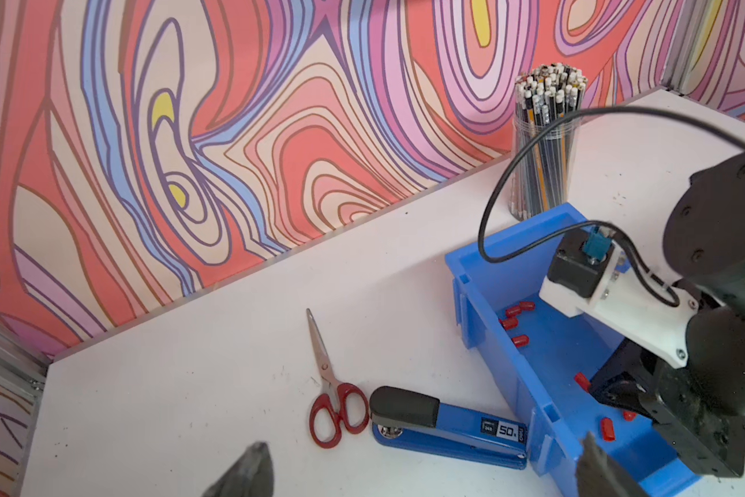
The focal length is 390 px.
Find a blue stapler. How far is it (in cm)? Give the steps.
Pixel: (454, 429)
Opposite edges: (370, 413), (526, 442)
Span in pixels = sqrt((526 - 370)^2 + (442 - 413)^2) = 159 px
Physical span: about 14.0 cm
Distance = focal length * physical span / span in pixels = 390 * 14.0 / 159 = 34.3 cm
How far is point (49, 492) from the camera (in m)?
0.401
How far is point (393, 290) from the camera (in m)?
0.523
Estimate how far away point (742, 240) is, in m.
0.151
